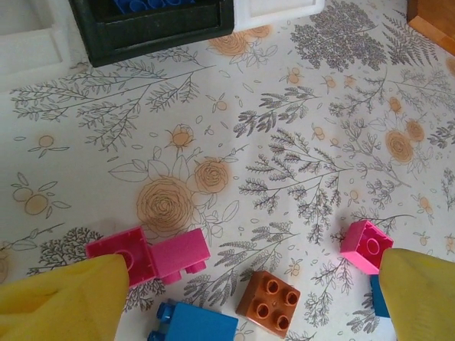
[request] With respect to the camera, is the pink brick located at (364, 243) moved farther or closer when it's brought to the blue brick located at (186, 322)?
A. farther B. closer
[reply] B
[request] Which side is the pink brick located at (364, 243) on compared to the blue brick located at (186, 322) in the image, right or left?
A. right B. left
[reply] A
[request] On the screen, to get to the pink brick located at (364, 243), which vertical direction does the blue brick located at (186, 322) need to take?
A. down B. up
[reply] B
